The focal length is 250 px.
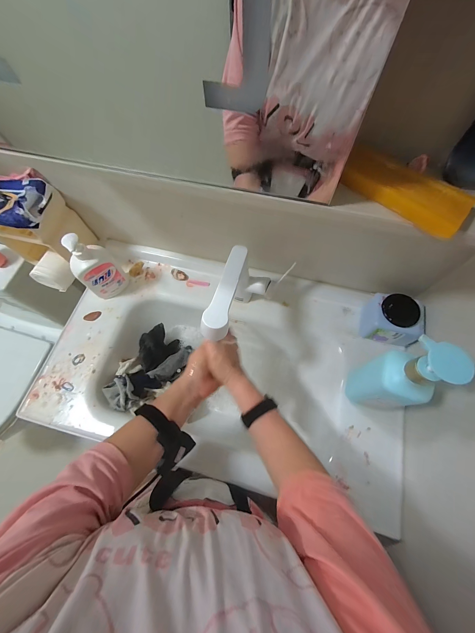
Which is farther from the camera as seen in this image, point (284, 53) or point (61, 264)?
point (61, 264)

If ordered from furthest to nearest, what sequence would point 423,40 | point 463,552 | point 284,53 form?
point 284,53 → point 463,552 → point 423,40

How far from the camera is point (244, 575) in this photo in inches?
8.65

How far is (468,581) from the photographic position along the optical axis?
1.213 ft

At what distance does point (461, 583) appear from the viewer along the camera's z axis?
0.379m

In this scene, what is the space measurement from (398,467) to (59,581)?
0.561 m

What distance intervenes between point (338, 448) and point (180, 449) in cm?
32.4

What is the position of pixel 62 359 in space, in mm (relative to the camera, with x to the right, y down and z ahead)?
(-418, 103, 594)

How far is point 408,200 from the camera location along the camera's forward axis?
0.861 ft

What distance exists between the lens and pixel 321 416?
563 mm

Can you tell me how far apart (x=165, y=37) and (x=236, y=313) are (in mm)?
647

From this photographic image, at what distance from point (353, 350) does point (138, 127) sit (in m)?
0.751

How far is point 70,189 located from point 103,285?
288 mm

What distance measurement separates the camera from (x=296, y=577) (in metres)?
0.221

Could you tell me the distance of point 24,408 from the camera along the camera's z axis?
557 millimetres

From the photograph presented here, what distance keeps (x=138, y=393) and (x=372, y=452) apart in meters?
0.536

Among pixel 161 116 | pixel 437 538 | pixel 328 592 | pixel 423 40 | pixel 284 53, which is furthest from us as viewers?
pixel 161 116

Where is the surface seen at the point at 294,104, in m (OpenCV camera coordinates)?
(0.124, -0.464, 0.543)

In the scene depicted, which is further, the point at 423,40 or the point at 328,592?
the point at 423,40

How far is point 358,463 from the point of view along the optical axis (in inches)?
19.71

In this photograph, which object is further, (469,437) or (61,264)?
(61,264)

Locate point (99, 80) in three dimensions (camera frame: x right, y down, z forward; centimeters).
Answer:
(-27.8, -47.5, 50.0)

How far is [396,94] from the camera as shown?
0.981 ft
